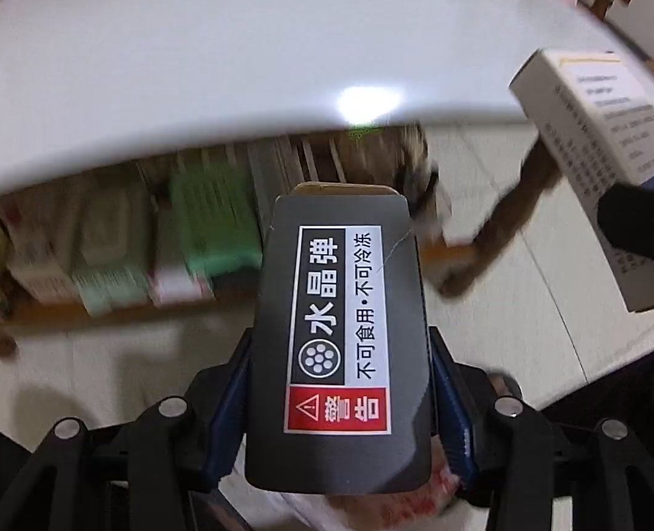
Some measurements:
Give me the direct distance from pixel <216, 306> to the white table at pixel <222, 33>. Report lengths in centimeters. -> 37.1 cm
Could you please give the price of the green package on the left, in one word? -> Unknown
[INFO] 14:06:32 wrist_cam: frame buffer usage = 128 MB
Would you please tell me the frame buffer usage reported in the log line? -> 128 MB
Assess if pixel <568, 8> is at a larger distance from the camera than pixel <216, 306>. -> No
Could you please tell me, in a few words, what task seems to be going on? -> Gripping and moving a box
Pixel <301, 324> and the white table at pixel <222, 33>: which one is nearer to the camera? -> Pixel <301, 324>
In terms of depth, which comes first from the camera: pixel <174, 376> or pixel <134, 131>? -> Pixel <134, 131>
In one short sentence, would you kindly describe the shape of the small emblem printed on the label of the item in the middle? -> The emblem is round, with small dots inside it.
